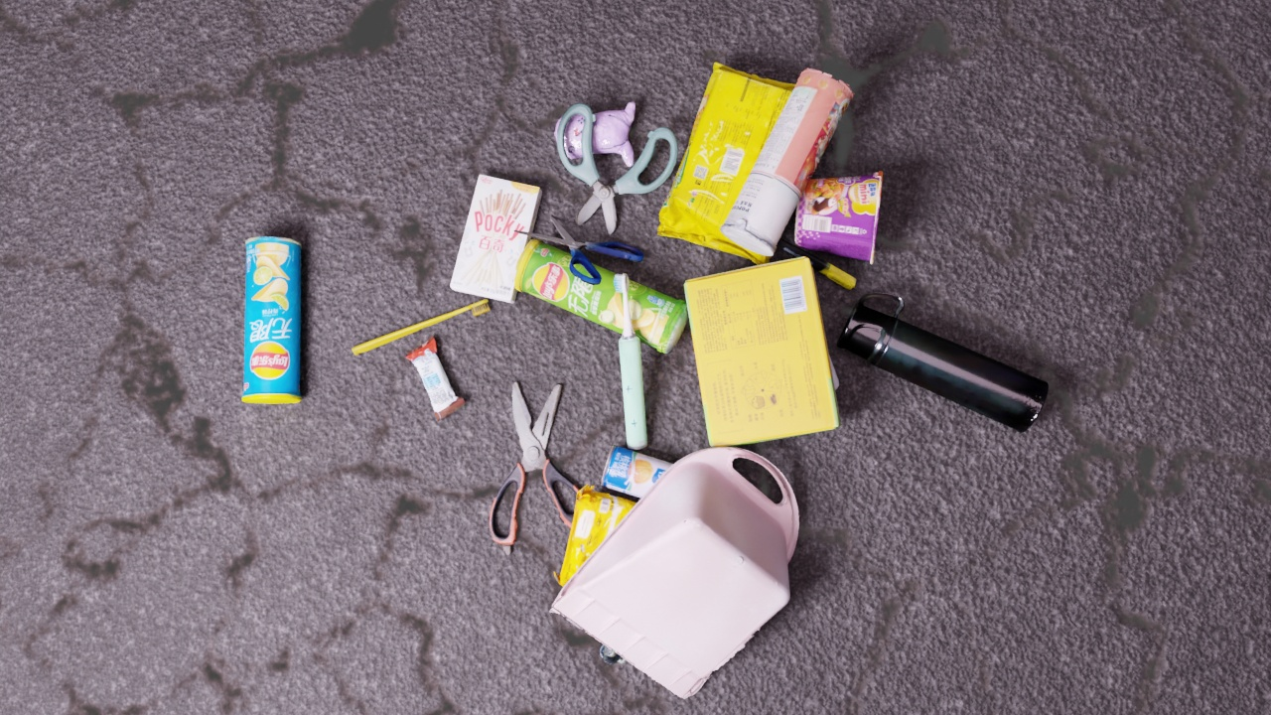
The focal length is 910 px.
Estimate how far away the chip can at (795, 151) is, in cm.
108.2
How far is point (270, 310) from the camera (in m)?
1.147
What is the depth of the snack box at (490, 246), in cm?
119.4
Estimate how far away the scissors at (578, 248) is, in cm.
114.9
